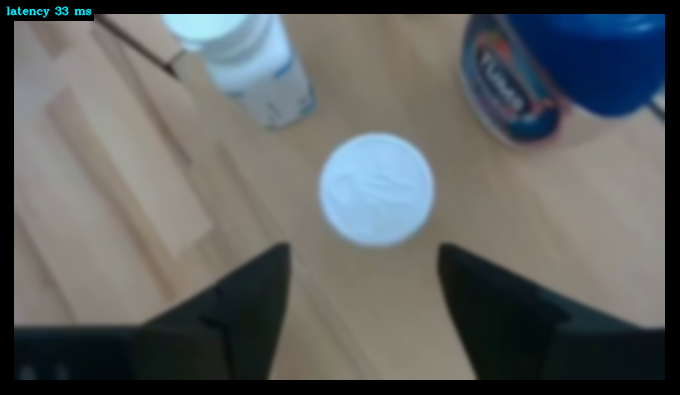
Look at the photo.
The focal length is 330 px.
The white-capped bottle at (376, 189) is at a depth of 11.0 cm.
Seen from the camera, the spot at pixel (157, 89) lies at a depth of 26.5 cm.
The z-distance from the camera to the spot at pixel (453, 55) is 18.7 cm.
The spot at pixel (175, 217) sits 25.3 cm from the camera.
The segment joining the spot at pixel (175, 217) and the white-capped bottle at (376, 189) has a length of 19.9 cm.
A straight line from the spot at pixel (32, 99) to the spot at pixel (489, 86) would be 36.0 cm long.
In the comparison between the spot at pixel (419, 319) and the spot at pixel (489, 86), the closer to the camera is the spot at pixel (489, 86).
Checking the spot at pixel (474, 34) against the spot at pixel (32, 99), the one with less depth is the spot at pixel (474, 34).
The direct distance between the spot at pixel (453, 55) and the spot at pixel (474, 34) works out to 4.5 cm.
